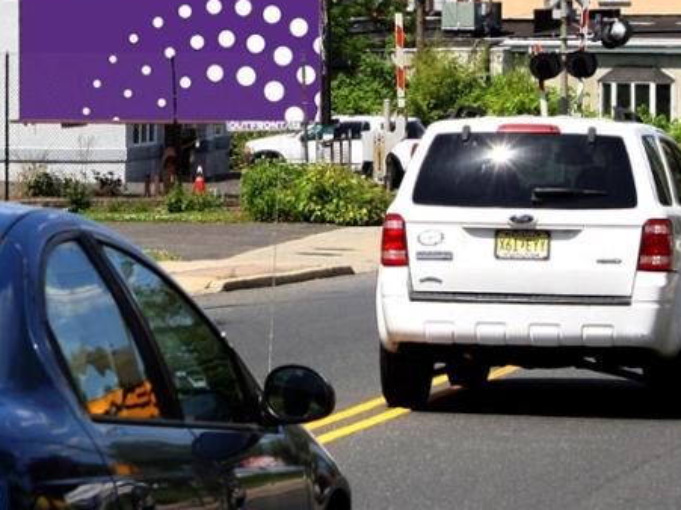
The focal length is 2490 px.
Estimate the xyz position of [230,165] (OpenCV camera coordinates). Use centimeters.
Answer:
(-290, -237, 6581)

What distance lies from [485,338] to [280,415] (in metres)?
9.09

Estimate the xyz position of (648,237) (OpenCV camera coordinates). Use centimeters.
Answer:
(193, -11, 1554)

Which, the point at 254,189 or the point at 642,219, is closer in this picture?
the point at 642,219

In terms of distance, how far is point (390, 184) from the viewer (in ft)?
143

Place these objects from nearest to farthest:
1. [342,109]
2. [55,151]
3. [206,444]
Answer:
[206,444], [55,151], [342,109]

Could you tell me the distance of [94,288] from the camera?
5.89 meters

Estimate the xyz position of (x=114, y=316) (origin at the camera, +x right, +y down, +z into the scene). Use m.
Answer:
(-0.54, 0.14, 5.92)

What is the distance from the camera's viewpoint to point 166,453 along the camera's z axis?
5.73 meters

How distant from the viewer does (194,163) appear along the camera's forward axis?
60.0m

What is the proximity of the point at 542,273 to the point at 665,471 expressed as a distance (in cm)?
275

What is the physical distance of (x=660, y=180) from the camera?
16119 millimetres

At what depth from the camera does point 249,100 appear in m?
52.9

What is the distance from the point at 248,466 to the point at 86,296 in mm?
786

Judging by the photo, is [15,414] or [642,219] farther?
[642,219]

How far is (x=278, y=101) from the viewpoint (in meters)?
52.7

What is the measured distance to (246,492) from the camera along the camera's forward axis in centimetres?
627

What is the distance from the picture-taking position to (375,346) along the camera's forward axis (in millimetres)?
20737

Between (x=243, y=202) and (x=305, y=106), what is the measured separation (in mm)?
9086

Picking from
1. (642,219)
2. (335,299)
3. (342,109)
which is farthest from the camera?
(342,109)

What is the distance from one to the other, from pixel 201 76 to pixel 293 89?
1994mm

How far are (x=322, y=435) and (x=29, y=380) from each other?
30.9ft

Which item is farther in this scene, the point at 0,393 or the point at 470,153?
the point at 470,153
